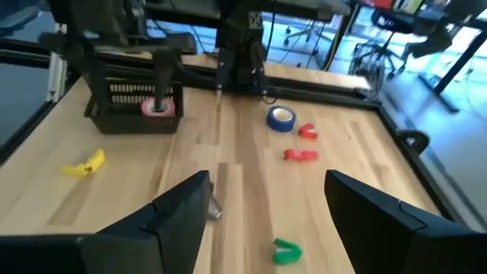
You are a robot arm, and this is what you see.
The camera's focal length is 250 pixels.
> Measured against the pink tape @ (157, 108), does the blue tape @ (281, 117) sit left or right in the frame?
right
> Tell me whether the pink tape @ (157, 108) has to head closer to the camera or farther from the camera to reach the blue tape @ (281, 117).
farther
